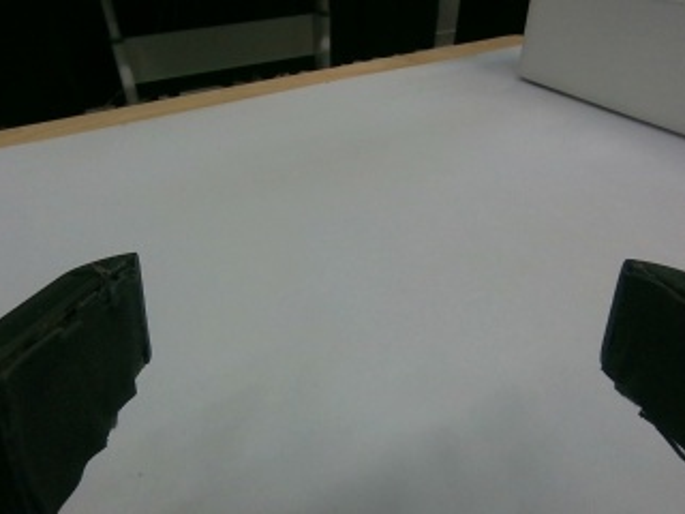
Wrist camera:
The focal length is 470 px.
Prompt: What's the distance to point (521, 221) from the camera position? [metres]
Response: 0.281 metres.

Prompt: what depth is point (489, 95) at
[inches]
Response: 17.7 inches.

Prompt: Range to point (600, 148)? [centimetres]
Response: 35.9 centimetres.

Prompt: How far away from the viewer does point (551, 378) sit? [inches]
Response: 7.6 inches.

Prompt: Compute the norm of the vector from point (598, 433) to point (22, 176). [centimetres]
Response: 36.7 centimetres.

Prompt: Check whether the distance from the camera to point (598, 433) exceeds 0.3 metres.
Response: Nope.

